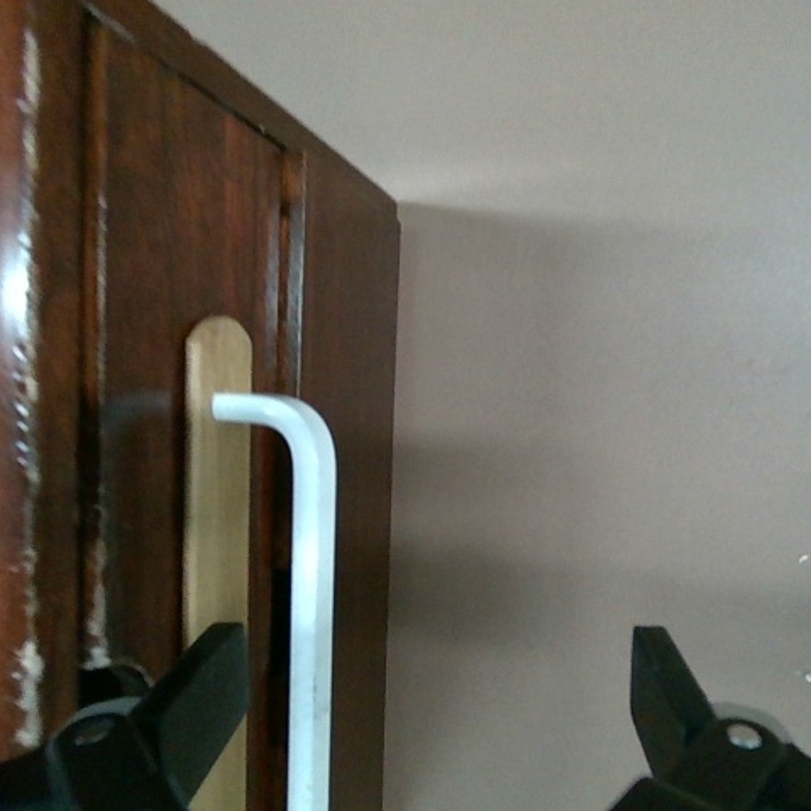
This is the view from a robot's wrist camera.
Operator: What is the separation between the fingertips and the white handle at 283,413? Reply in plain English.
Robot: The Euclidean distance from the gripper fingertips to the white handle at 283,413 is 75 mm.
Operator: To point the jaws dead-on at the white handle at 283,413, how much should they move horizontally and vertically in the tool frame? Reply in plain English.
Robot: To line the gripper up with the white handle at 283,413 in its own frame, it should move 41 mm left and 61 mm up.
